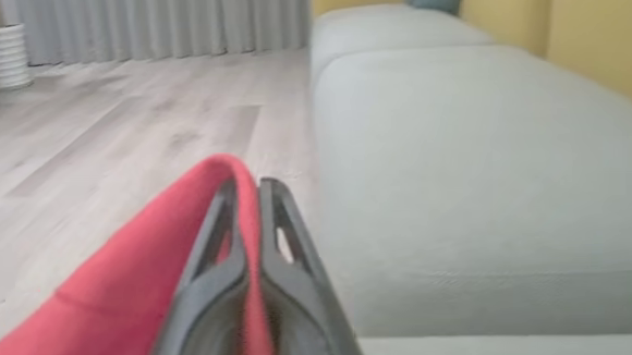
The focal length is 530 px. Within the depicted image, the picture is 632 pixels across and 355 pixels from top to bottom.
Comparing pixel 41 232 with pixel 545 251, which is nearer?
pixel 545 251

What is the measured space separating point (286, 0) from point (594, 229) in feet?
10.597

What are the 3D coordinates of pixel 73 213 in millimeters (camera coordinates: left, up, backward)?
(672, -103, -1417)

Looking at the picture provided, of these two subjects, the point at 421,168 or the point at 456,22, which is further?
the point at 456,22

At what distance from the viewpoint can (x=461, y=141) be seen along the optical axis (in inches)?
30.51

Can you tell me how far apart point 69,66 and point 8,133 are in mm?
1519

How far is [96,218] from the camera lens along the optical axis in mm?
1388

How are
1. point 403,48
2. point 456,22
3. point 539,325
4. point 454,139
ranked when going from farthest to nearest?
point 456,22 > point 403,48 > point 454,139 > point 539,325

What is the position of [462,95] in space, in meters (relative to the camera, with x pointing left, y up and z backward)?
(-0.260, 0.149, -0.987)

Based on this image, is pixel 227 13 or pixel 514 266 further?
pixel 227 13

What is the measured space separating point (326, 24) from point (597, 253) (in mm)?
1852

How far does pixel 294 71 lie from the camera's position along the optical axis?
116.82 inches

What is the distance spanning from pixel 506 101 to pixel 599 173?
0.298 m

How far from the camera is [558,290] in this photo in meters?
0.540

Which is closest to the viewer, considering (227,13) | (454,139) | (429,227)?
(429,227)

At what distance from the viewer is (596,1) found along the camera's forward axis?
124.5cm

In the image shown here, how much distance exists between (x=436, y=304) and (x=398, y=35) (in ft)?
4.205

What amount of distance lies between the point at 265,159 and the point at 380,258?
3.890 ft

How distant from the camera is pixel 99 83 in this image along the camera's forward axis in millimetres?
2966

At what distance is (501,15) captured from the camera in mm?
1792

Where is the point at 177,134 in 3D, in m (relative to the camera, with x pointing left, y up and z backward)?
(0.539, 0.167, -2.019)

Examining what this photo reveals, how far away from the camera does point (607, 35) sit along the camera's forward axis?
1.204 metres

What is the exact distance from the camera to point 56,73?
3.290 m
